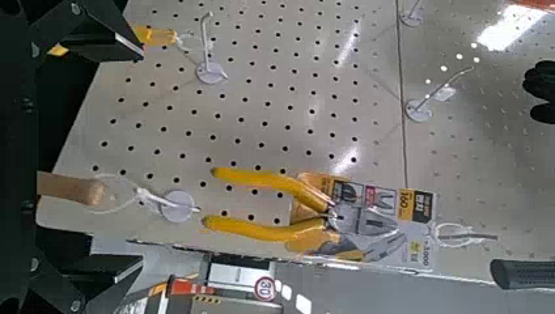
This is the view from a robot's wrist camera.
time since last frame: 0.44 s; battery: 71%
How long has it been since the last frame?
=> It has been 0.44 s since the last frame.
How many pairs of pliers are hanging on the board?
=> There is one pair of pliers.
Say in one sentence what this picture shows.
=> A pair of yellow-handled pliers in packaging hangs on a pegboard, with several other hooks around it.
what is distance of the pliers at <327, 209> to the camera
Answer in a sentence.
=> The z-distance from the camera to the pliers at <327, 209> is 0.234 m.
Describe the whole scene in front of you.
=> You are facing a pale pegboard fitted with hooks, where a pair of pliers with yellow handles hangs on a printed card. Something with a brown wooden handle hangs by a loop at the left, and dark gripper parts show along the left edge. Beyond the board there is a floor and a round sign with a red border and the number 30.
